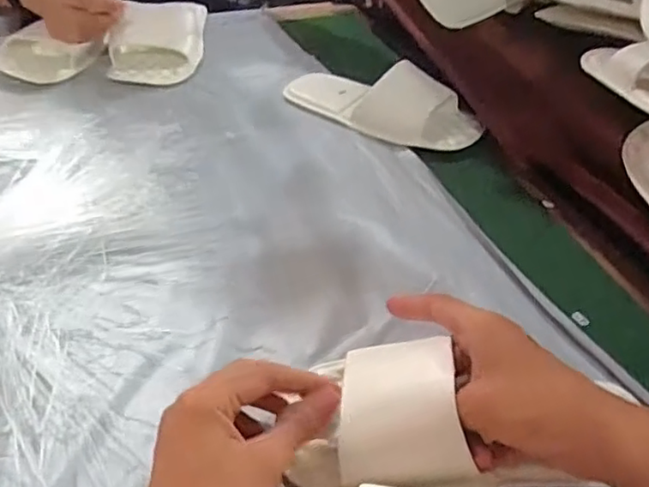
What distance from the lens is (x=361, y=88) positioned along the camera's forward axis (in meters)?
0.709

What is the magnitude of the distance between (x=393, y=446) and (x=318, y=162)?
33.2cm

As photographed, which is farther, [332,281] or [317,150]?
[317,150]

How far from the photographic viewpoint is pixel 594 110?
0.533 meters

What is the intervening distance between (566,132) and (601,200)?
0.080 metres

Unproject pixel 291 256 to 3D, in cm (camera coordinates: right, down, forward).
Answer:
(-2.8, 1.1, 52.5)

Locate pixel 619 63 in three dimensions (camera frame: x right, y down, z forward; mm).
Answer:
(224, -137, 471)

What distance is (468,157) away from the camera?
0.637 meters

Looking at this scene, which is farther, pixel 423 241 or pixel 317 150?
pixel 317 150

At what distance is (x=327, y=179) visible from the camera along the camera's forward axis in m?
0.609

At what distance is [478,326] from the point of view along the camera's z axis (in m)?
0.376

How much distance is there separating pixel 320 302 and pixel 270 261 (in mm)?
59

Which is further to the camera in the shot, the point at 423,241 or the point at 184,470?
the point at 423,241

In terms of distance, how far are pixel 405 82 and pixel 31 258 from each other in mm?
410

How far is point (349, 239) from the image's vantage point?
54.5 cm

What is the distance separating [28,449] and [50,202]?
231 mm

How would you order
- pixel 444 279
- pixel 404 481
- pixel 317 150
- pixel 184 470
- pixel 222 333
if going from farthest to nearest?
pixel 317 150
pixel 444 279
pixel 222 333
pixel 404 481
pixel 184 470

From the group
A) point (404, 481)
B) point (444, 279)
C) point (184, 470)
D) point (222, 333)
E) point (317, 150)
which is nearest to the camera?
point (184, 470)

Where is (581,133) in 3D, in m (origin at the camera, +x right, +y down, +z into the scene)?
(0.223, -0.096, 0.540)

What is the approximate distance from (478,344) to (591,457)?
8.6cm

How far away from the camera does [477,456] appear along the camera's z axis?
0.345 metres

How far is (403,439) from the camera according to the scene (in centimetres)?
36.5

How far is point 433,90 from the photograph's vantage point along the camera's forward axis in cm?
67.5
